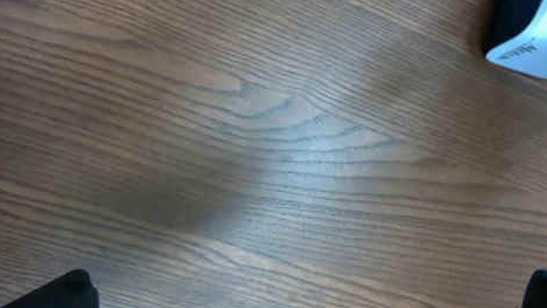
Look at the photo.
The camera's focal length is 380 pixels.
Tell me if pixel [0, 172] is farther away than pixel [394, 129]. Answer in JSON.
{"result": false}
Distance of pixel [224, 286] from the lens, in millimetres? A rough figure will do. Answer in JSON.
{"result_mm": 297}
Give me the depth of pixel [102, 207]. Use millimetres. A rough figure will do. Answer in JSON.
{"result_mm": 280}
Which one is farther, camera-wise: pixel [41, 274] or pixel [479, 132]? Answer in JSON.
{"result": "pixel [479, 132]"}
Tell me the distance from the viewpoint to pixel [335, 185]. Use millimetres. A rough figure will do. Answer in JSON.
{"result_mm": 307}
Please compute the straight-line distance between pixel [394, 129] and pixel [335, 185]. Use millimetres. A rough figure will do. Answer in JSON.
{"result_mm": 68}
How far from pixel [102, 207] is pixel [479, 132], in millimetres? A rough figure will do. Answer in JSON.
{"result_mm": 314}
